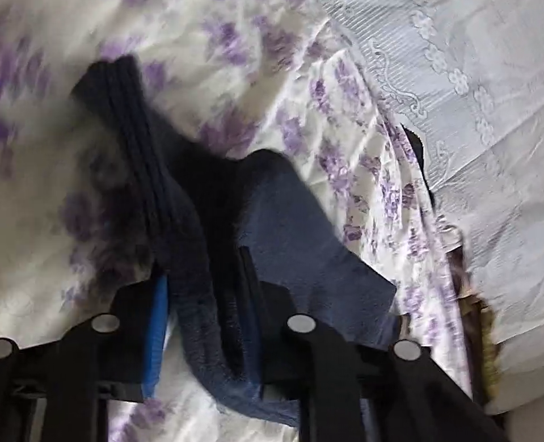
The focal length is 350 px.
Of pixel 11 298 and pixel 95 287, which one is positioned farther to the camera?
pixel 95 287

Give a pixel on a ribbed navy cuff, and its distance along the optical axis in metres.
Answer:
[145,161], 0.117 metres

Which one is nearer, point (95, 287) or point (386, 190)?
point (95, 287)

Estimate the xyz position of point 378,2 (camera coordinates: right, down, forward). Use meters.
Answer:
(0.204, -0.362, 0.500)

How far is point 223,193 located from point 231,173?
0.01 metres

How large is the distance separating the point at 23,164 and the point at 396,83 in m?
0.62

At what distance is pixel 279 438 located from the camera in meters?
0.16

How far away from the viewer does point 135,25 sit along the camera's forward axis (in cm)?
15.1

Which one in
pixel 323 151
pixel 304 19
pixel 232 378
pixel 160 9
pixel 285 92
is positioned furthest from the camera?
pixel 304 19

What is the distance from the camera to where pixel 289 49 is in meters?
0.31

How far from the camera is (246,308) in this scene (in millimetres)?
92

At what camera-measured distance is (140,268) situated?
4.77 inches

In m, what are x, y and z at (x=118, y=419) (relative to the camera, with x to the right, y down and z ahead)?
(-0.045, 0.066, 0.092)

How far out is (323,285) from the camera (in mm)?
211

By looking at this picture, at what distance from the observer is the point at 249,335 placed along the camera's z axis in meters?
0.09

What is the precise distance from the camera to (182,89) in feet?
0.55

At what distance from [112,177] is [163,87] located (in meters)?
0.06

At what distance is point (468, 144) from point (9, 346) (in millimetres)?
713
